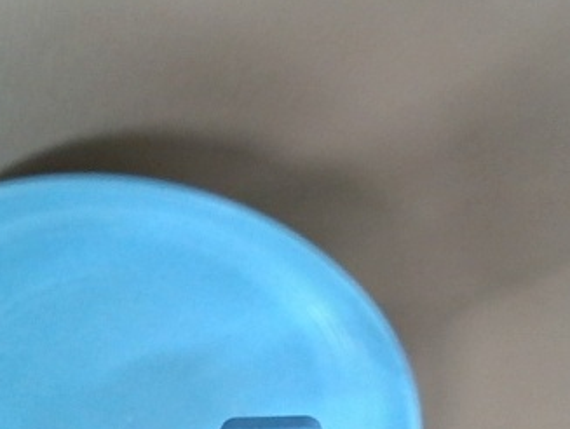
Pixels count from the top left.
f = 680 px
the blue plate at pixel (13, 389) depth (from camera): 23 cm
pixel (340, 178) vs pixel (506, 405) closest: Pixel (340, 178)
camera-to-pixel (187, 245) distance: 21 cm
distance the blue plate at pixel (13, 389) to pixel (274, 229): 11 cm
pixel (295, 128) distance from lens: 20 cm
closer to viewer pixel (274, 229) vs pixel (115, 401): Pixel (274, 229)
